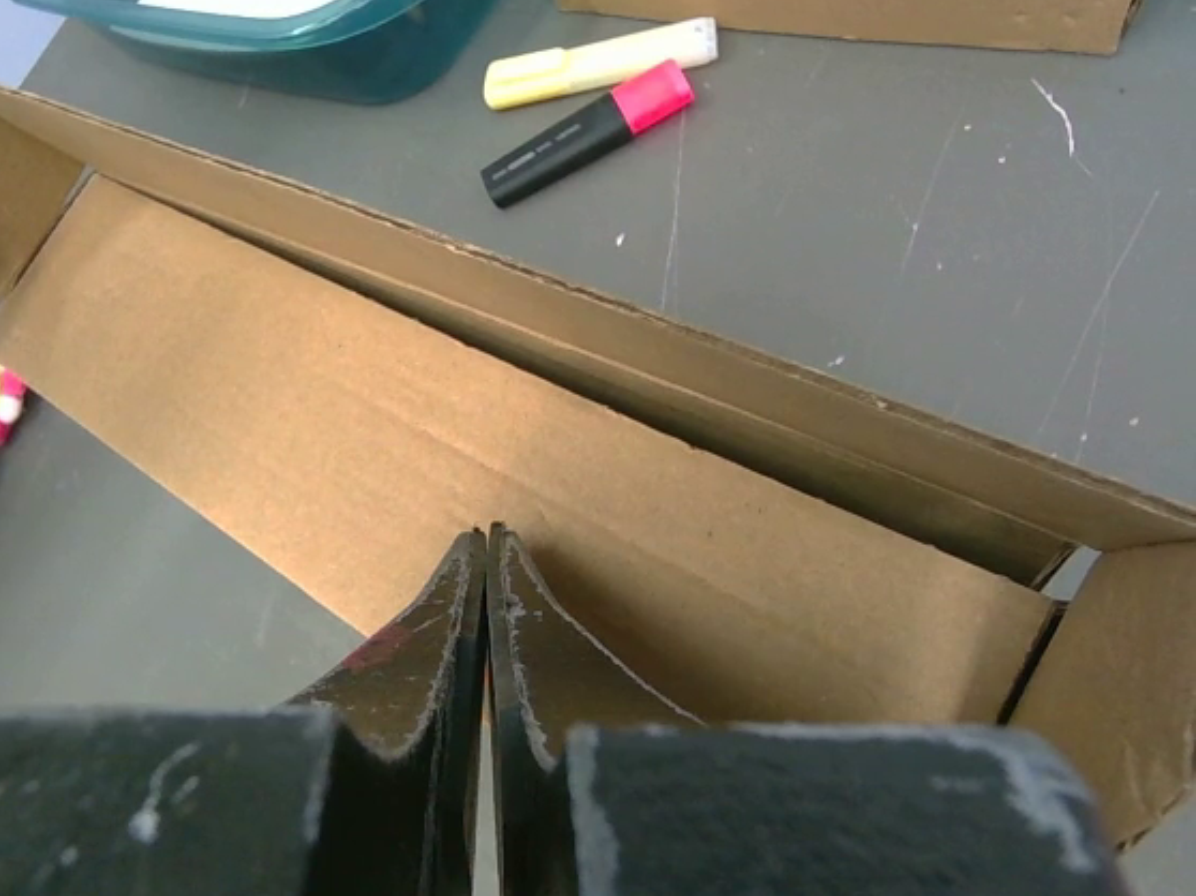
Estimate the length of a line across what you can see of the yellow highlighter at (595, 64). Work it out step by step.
True size ≈ 11.6 cm
Endpoints: (484, 88), (717, 38)
Size in the image = √((717 − 484)² + (88 − 38)²) = 238 px
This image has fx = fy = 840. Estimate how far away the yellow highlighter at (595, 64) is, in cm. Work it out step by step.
Distance from the camera = focal length × true size ÷ size in the image = 840 × 11.6 ÷ 238 = 40.9 cm
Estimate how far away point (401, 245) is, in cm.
15.1
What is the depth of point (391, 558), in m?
0.160
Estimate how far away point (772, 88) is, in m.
0.384
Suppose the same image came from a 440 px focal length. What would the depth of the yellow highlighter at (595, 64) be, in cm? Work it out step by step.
Distance from the camera = focal length × true size ÷ size in the image = 440 × 11.6 ÷ 238 = 21.4 cm
